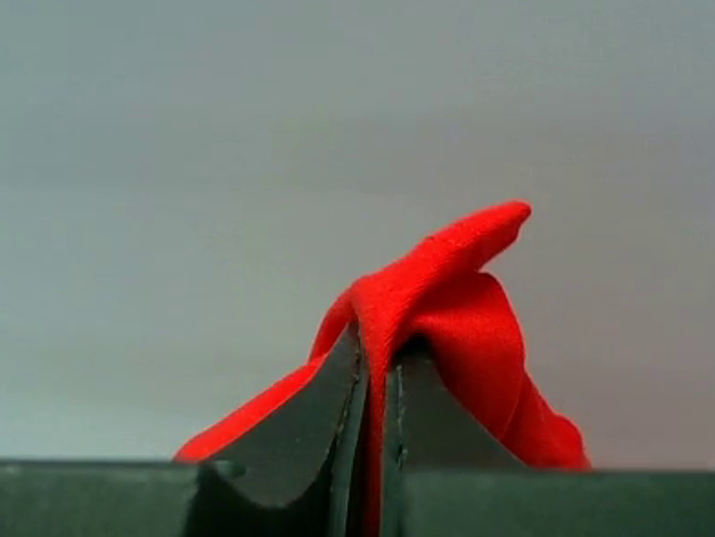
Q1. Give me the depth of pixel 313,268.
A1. about 53.0 centimeters

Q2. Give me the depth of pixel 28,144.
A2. about 53.8 centimeters

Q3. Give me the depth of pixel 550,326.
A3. about 49.7 centimeters

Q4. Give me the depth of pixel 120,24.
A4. about 49.6 centimeters

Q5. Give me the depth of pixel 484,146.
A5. about 48.1 centimeters

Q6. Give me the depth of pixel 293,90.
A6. about 49.3 centimeters

